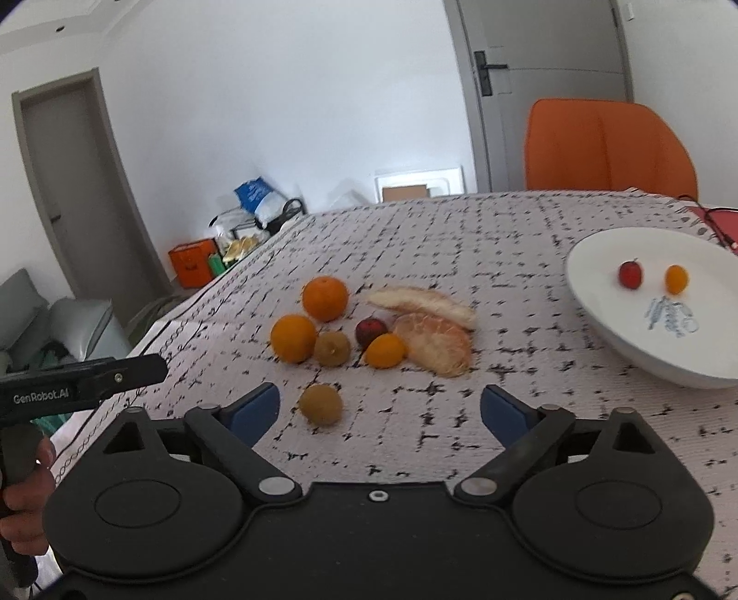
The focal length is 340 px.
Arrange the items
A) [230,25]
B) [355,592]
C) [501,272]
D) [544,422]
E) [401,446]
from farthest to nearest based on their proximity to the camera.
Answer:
1. [230,25]
2. [501,272]
3. [401,446]
4. [544,422]
5. [355,592]

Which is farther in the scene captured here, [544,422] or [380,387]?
[380,387]

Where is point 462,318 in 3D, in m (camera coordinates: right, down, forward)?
(0.058, 0.010, 0.236)

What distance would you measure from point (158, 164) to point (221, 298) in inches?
96.10

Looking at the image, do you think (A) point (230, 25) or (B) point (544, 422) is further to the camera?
(A) point (230, 25)

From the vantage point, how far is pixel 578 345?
21.2 cm

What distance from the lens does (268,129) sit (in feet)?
5.78

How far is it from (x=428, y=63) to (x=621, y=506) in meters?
1.79

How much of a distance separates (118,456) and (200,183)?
98.43 inches

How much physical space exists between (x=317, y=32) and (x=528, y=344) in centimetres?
190.0

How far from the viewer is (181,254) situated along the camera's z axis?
7.363 ft

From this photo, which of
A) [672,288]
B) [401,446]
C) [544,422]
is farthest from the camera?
[672,288]

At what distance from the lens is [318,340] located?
0.833 ft

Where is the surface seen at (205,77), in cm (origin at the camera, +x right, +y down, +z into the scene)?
(-109.5, -142.6, 161.6)

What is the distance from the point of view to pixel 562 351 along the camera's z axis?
0.697 ft

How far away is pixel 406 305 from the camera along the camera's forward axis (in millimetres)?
259

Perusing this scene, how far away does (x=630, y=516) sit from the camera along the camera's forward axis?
1.51 inches

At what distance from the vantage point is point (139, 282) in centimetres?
223.5

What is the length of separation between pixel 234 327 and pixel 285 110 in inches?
70.52

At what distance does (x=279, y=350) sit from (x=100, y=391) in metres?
0.14

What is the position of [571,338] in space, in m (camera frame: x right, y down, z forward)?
(0.138, 0.025, 0.219)

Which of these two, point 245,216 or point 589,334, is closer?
point 589,334

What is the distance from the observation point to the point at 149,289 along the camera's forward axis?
233.5 centimetres
